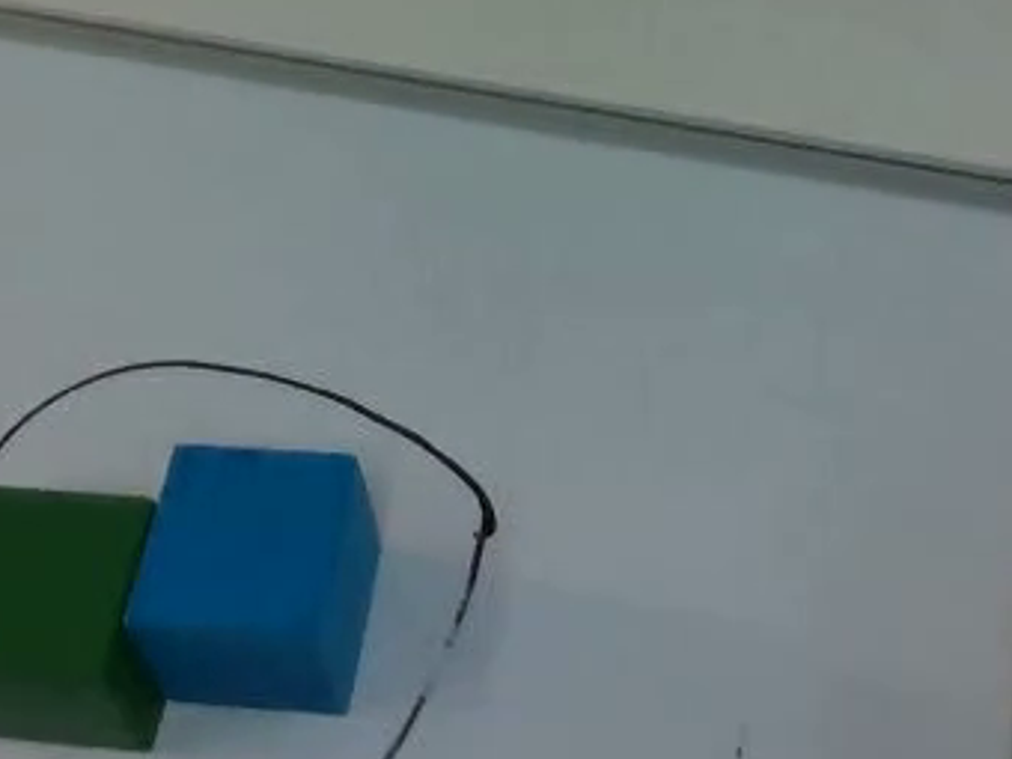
[request] Is the blue cube at (251, 593) small enough across to fit a 2.7 centimetres opening?
[reply] No
[request] Find the distance between the blue cube at (251, 593) and the camera. Measure in cm. Roughly is fine.
[reply] ~44 centimetres
[request] What's the camera's distance to the green cube at (28, 656) (cm)? Roughly is fine.
[reply] ~44 centimetres
